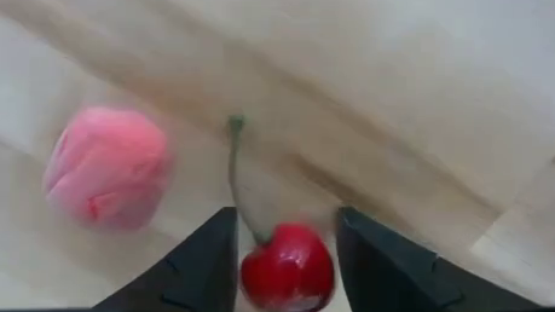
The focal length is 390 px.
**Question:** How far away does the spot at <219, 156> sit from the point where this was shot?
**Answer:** 11.4 cm

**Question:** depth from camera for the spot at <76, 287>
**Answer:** 12.9 cm

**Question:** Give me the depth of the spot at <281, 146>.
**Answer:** 11.4 cm

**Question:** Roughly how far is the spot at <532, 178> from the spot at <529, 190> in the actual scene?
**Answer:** 0.4 cm

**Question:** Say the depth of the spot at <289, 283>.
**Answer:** 9.6 cm

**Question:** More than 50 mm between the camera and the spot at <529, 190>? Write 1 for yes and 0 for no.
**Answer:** 1

